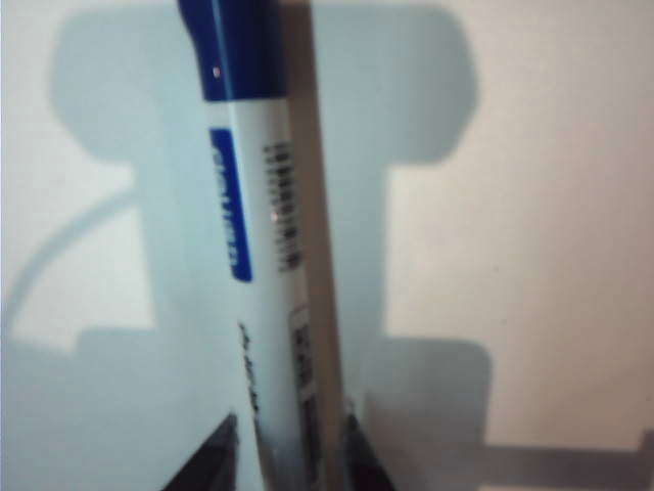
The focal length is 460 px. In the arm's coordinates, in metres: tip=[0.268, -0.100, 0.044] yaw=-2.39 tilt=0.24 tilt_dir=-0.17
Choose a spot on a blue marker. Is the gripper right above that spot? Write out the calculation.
Blue marker: at (235, 33)
Spot straight below the gripper: (293, 424)
Offset right in the image ≈ -0.010 m
Offset up in the image ≈ 0.075 m
Image right, in the arm's axes = (cos(yaw), sin(yaw)) = (cos(-2.39), sin(-2.39)) = (-0.731, -0.683)
Image up, in the arm's axes = (-sin(yaw), cos(yaw)) = (0.683, -0.731)
Move = offset right × image right + offset up × image up = -0.010 × (-0.731, -0.683) + 0.075 × (0.683, -0.731) = (0.059, -0.048) m
Target = tip + move = (0.268, -0.100) + (0.059, -0.048) = (0.327, -0.148) m
Length of the move = √(0.059² + (-0.048)²) = 0.076 m
Lined up (within 0.02 m)? 0.076 ≥ 0.02, so no
